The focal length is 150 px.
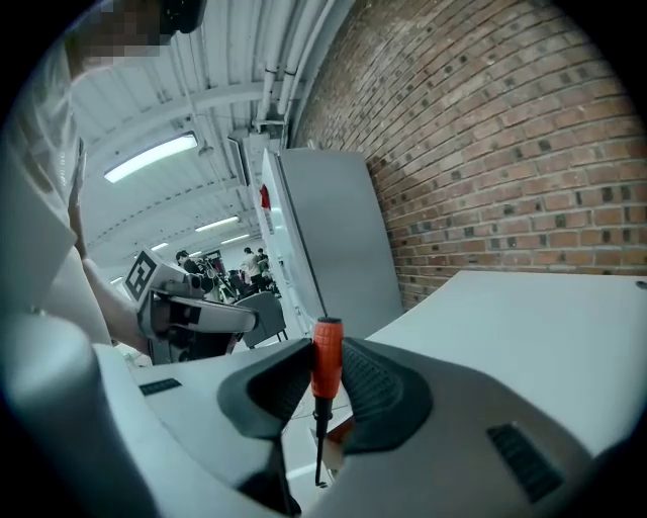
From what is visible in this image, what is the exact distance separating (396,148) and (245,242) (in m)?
4.11

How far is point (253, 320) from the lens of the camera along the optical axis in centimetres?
16.2

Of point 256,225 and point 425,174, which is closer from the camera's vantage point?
point 425,174

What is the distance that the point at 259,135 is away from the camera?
1.49 m

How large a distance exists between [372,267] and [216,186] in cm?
340.3

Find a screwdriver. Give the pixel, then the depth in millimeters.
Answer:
(327, 361), 99 millimeters

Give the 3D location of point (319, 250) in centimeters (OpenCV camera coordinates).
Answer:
(-2.8, -5.0, 68.7)

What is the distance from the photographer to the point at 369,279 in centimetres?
79.9

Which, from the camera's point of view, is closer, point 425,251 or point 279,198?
point 279,198

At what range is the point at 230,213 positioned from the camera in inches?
141.12

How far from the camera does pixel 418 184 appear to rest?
0.64 metres

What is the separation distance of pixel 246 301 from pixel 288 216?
0.81 m

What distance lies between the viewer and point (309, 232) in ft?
2.20

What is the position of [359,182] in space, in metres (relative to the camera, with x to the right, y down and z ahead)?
(0.186, -0.442, 0.788)

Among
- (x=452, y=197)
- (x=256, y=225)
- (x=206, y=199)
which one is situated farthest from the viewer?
(x=256, y=225)

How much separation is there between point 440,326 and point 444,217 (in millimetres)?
504

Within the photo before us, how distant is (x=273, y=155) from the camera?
0.60 meters

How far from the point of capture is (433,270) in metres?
0.70
